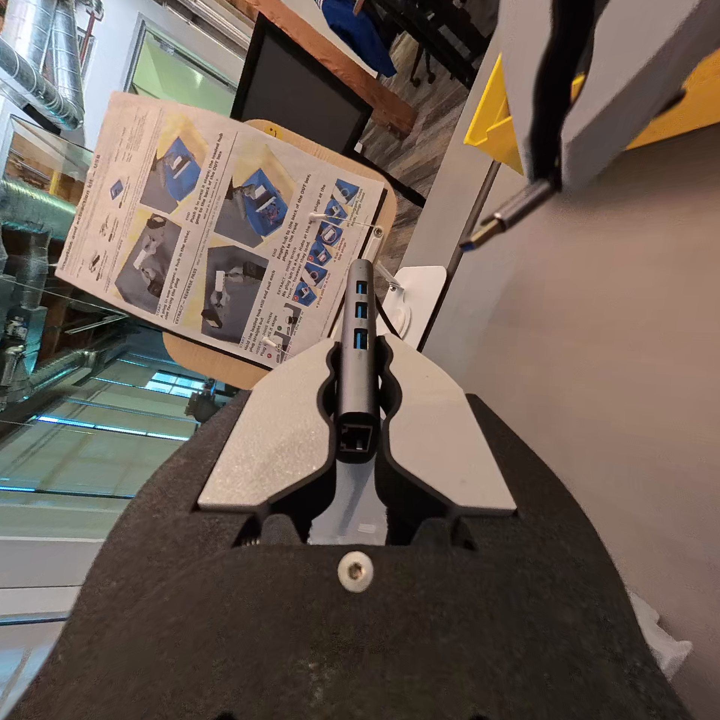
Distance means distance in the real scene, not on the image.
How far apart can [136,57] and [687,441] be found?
4.628 meters

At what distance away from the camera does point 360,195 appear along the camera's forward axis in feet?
1.301

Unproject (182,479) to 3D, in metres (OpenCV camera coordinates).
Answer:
(-0.040, 0.027, 0.067)

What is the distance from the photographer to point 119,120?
16.98 inches

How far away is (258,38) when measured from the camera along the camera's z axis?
2.239ft

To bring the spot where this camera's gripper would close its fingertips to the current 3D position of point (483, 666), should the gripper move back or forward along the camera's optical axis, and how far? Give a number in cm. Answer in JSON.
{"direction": "back", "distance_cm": 10.4}

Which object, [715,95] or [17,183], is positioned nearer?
[715,95]

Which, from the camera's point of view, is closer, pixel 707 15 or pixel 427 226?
pixel 707 15

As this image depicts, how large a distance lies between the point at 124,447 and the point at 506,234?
5.559 meters

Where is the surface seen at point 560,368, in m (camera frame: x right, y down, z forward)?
(0.187, 0.008, 0.283)

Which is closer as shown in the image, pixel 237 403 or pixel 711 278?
pixel 237 403

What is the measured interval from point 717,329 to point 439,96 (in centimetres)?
303.1

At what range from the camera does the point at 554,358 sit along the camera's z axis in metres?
0.290

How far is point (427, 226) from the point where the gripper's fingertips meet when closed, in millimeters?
502

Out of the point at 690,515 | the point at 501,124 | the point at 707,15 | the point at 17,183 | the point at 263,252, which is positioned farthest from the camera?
the point at 17,183

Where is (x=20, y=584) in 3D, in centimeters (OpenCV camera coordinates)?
(-254.5, 167.9, 226.4)

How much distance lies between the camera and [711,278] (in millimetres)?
212

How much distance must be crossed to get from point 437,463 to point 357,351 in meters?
0.051

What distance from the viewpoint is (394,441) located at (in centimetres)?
7.8

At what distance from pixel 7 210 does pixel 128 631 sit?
418.9cm

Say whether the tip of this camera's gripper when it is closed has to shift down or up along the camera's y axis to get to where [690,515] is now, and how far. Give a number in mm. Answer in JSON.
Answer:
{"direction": "down", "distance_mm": 105}

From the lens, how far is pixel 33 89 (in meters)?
2.018

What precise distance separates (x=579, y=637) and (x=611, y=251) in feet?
1.096

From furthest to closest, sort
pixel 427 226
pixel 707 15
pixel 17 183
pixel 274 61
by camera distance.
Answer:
pixel 17 183 → pixel 274 61 → pixel 427 226 → pixel 707 15

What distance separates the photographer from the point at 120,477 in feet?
12.489

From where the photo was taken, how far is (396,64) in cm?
364.8

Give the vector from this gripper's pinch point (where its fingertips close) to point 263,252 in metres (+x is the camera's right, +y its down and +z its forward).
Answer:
(-0.128, -0.136, 0.260)
